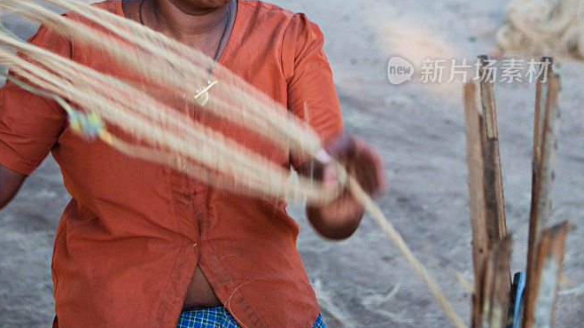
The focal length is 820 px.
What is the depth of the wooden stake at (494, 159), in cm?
109.4
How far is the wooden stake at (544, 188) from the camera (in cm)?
100.0
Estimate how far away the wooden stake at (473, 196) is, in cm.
100.0
